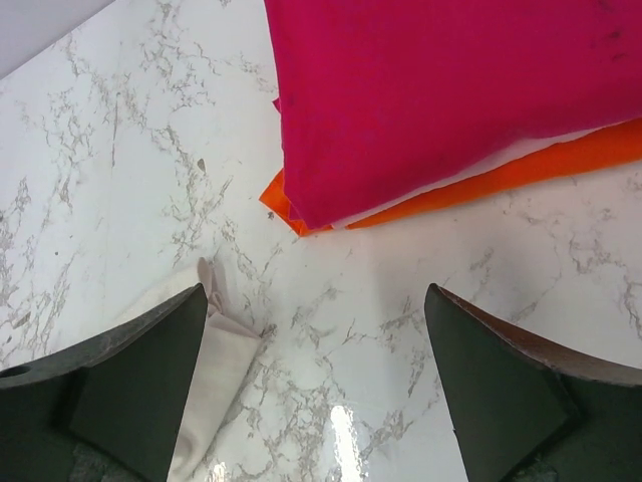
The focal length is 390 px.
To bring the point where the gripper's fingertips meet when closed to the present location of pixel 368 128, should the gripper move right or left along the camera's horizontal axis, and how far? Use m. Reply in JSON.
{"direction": "right", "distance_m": 0.025}

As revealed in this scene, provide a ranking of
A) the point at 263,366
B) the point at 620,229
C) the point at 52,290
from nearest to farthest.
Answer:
the point at 620,229 → the point at 263,366 → the point at 52,290

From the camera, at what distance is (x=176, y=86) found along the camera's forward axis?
38.9cm

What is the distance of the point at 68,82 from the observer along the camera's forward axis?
1.610 ft

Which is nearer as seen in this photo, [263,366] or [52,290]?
[263,366]

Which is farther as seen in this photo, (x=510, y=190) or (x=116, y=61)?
(x=116, y=61)

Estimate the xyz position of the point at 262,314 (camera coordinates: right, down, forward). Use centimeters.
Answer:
(-3.8, 4.9, 26.4)

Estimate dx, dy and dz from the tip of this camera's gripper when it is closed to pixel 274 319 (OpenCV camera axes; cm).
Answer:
(-2.8, 3.1, 11.1)

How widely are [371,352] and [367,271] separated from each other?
49 mm

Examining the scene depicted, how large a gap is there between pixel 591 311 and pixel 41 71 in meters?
0.676

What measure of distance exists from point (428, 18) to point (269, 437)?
246 mm

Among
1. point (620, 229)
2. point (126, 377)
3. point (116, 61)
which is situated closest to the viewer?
point (126, 377)

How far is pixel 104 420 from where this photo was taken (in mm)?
80

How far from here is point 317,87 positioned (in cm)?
21.3

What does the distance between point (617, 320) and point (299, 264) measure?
175mm

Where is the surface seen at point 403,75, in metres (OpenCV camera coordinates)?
(0.040, -0.078, 0.183)

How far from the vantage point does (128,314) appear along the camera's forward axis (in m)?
0.316

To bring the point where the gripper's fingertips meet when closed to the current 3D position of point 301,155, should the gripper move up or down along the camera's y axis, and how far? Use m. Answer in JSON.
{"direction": "up", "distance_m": 0.066}

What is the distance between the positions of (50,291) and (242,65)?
0.281m

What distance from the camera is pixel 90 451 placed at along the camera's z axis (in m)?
0.076

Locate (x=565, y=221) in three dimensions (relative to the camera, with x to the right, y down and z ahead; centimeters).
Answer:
(12.9, -1.1, 20.4)

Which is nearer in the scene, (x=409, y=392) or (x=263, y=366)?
(x=409, y=392)

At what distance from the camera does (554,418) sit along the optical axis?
0.069 m

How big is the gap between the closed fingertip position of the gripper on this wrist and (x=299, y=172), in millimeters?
78

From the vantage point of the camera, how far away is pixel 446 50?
0.177m

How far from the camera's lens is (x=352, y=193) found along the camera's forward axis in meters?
0.192

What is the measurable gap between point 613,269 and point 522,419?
0.150 metres
